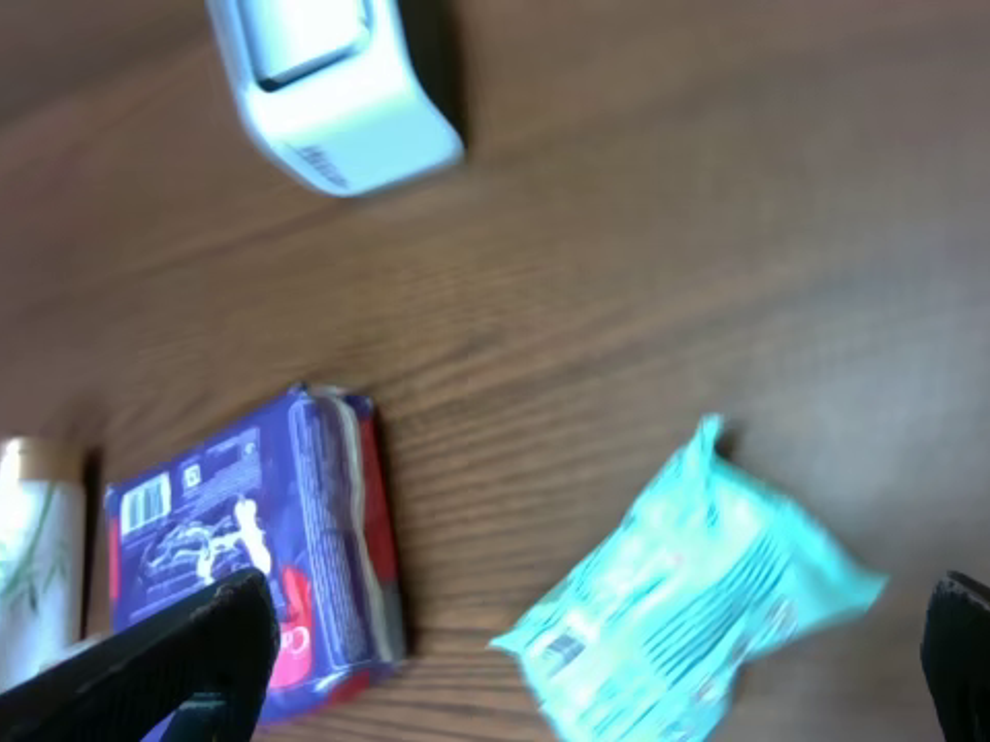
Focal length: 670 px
If you flipped this picture across its horizontal axis, on which side of the gold cap at pixel [19, 460] would the packet at pixel [267, 501] be: right or left?
right

If someone pokes the right side of the packet at pixel [267, 501] from the camera's perspective, does it slide farther or closer with respect to the gold cap at pixel [19, 460]?
closer

